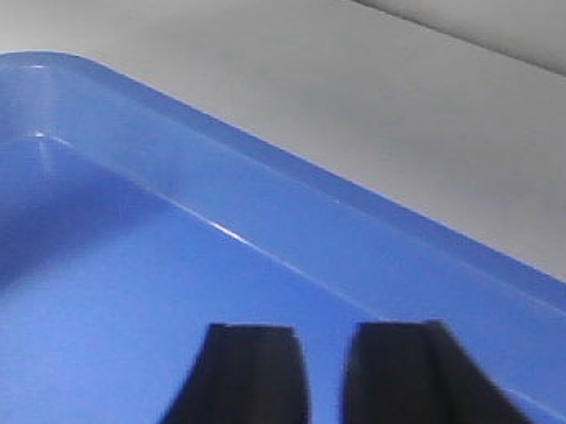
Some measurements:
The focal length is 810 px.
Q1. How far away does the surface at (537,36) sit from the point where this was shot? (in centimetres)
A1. Around 43.6 centimetres.

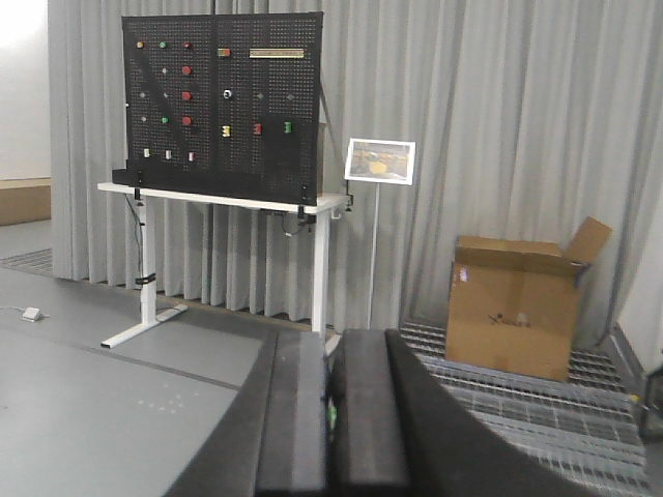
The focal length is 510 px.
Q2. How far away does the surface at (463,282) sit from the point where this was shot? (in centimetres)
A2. Around 213.7 centimetres.

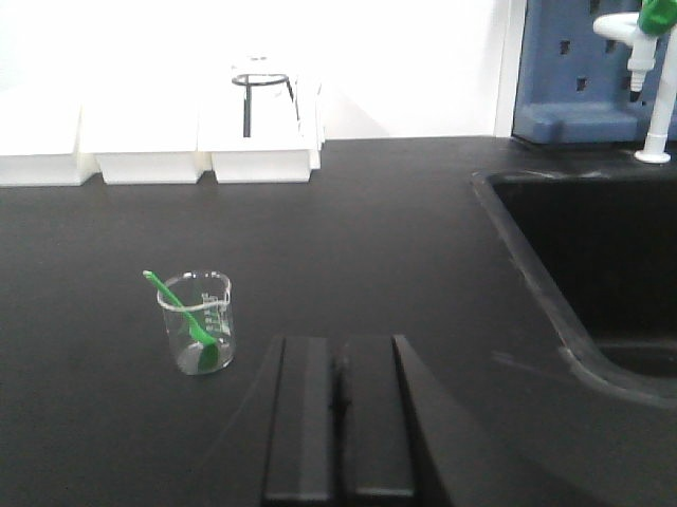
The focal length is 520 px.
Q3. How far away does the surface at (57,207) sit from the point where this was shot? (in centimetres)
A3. Around 67.0 centimetres.

